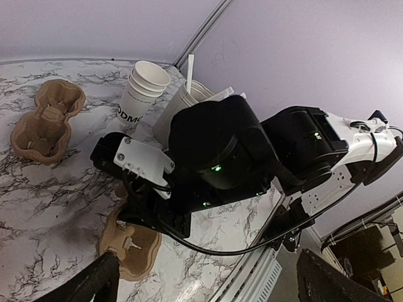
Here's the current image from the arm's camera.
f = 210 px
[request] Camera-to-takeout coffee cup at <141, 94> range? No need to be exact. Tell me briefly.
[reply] Roughly 17 inches from the viewpoint.
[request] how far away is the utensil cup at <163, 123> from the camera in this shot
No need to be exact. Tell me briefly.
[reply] 20 inches, roughly.
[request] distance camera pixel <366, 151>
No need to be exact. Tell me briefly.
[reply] It's 9 inches away.
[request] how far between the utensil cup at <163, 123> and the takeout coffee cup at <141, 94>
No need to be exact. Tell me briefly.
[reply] About 4 inches apart.
